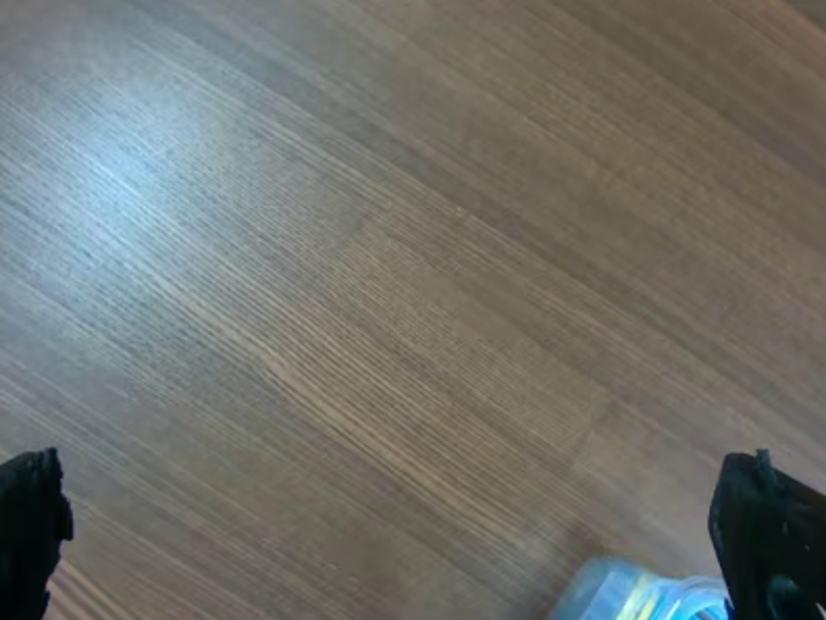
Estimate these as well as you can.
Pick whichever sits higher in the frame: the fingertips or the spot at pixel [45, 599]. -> In the frame, the fingertips appear higher than the spot at pixel [45, 599].
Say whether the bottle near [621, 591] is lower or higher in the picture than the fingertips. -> In the picture, the bottle near [621, 591] appears lower than the fingertips.
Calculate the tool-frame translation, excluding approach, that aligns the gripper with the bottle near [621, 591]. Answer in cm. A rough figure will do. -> Move the gripper 11 cm to the right and 23 cm down.
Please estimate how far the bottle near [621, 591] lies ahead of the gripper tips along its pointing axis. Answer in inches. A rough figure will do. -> Roughly 6 in ahead of the tips.
